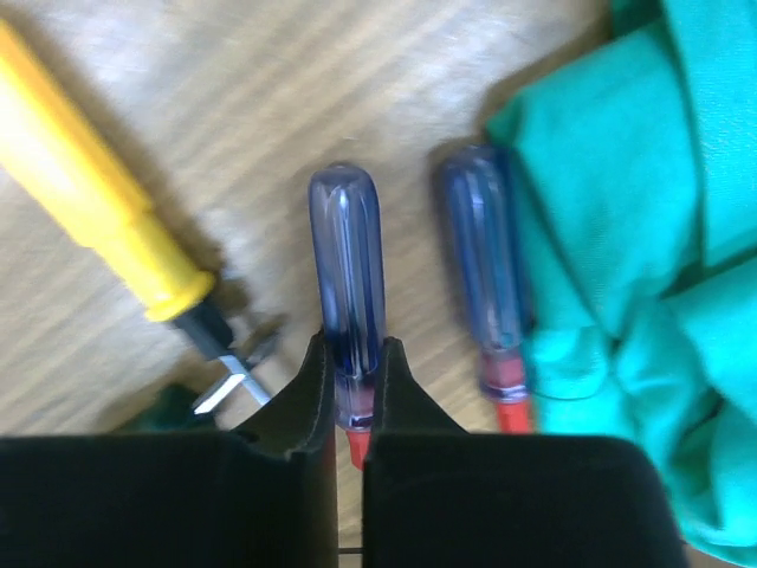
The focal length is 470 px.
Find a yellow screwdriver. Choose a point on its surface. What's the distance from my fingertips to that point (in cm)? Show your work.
Where the fingertips would meet: at (362, 348), depth ≈ 14.9 cm
Yellow screwdriver: at (53, 153), depth ≈ 10.3 cm
Forward = object depth - fingertip depth = 10.3 - 14.9 = -4.6 cm
Right of the fingertips ≈ -6.7 cm
Down from the fingertips ≈ -5.0 cm
Distance = √(forward² + right² + down²) = √((-4.6)² + (-6.7)² + (-5.0)²) = 9.5 cm
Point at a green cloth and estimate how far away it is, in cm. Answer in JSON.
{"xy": [632, 144], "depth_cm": 10.4}
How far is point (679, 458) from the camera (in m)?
0.157
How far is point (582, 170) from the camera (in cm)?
10.8
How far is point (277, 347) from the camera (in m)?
0.153
